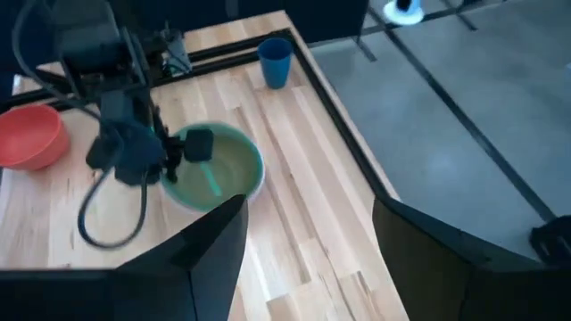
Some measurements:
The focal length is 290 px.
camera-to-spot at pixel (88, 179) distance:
609 mm
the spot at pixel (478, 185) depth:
1521 mm
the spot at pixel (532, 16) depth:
2252 mm
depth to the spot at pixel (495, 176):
1545 mm
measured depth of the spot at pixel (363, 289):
503 mm
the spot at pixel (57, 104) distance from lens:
699 mm
